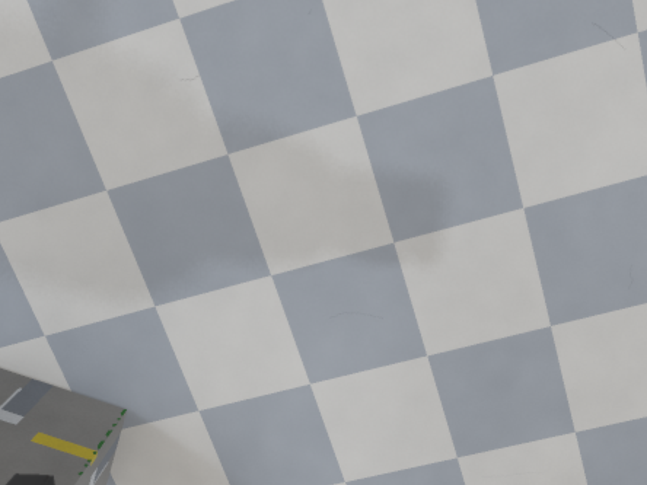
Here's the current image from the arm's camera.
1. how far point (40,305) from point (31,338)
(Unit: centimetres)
~1.5 cm
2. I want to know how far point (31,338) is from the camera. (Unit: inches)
~9.8 in
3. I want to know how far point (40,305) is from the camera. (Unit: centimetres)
~24.3 cm
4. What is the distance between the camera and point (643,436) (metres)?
~0.236 m
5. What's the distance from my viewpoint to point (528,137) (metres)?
~0.207 m
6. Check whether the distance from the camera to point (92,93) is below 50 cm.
yes
